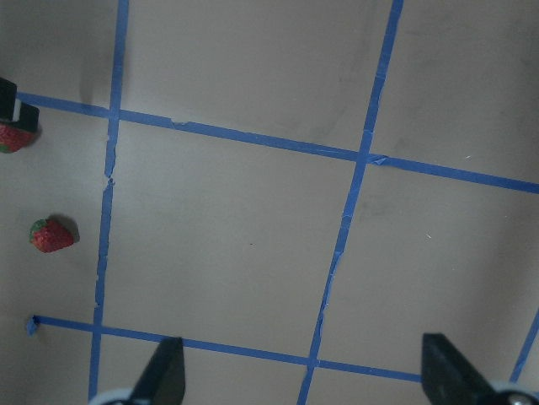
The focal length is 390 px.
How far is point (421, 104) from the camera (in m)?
0.369
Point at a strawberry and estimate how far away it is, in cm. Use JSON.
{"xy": [49, 236], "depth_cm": 37.7}
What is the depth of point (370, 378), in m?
0.449
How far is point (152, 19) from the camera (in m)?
0.350
